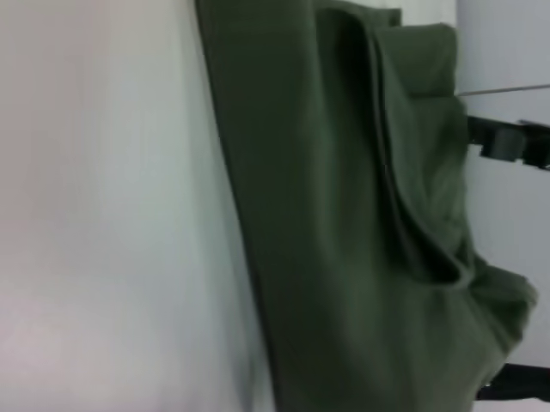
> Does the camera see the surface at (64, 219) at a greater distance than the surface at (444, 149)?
No.
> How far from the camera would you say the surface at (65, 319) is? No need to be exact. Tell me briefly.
The depth is 0.12 meters.
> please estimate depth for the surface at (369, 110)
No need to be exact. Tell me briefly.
Roughly 0.23 meters.
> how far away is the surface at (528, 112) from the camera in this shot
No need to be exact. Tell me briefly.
I'd estimate 0.70 meters.
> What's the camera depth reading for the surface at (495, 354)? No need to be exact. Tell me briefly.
That's 0.29 meters.
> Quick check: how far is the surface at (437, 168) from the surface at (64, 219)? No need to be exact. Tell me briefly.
The distance is about 0.25 meters.
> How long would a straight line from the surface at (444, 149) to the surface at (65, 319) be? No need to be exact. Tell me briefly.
Just about 0.26 meters.
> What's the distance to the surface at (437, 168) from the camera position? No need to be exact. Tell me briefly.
The camera is 0.32 meters from the surface at (437, 168).
